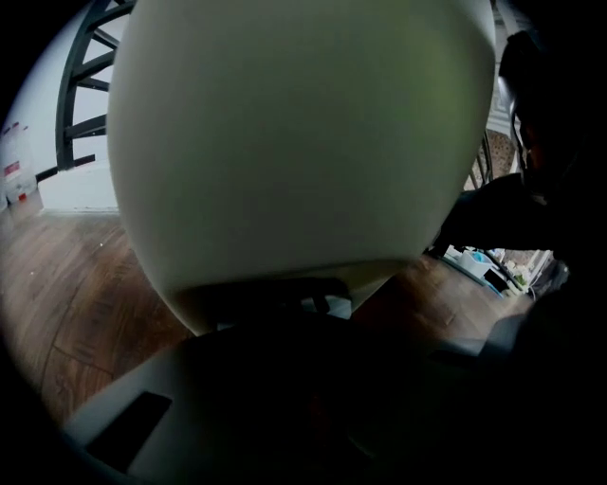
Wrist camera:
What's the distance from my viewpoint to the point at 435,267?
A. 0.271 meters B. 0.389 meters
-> B
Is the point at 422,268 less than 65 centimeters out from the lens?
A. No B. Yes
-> B
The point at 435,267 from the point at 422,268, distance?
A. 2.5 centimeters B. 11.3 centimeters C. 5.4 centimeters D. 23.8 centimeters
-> B
